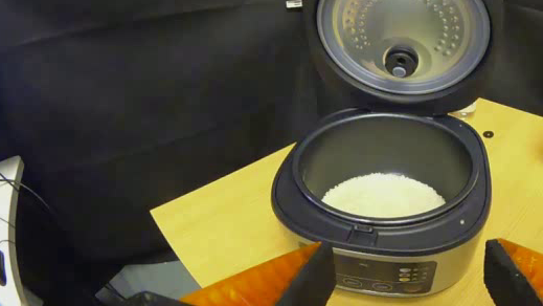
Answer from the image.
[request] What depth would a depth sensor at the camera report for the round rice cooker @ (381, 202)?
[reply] ~41.3cm
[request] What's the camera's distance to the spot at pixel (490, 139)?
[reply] ~55.9cm
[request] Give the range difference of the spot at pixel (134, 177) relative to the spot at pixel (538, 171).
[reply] ~49.4cm
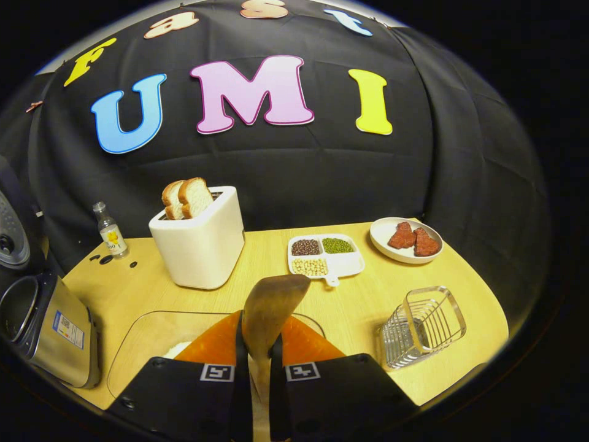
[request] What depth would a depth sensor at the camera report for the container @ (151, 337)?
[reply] ~18.5cm
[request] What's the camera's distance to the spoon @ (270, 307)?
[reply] ~8.3cm
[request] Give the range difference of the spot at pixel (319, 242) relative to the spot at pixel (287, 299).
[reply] ~38.1cm
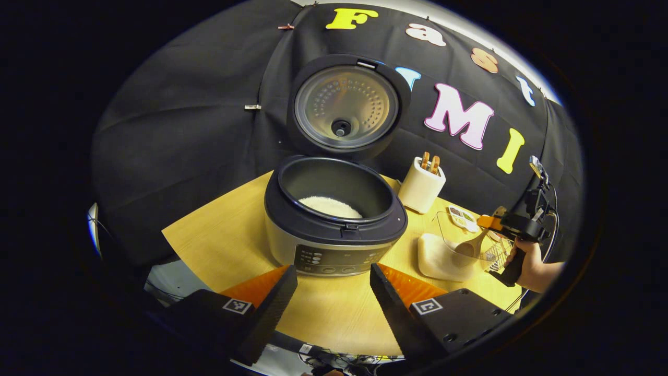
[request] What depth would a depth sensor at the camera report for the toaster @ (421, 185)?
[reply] ~48.7cm
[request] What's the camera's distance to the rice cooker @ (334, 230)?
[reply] ~19.3cm
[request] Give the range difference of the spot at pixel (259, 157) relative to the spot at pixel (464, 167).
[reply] ~26.8cm
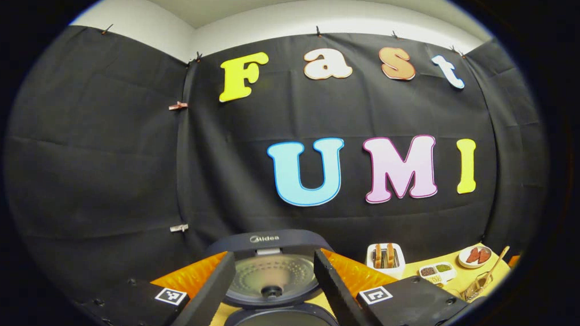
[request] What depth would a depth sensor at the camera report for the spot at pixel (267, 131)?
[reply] ~81.4cm
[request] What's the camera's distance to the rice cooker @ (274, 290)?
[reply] ~25.1cm
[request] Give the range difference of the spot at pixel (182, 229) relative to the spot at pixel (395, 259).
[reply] ~32.9cm
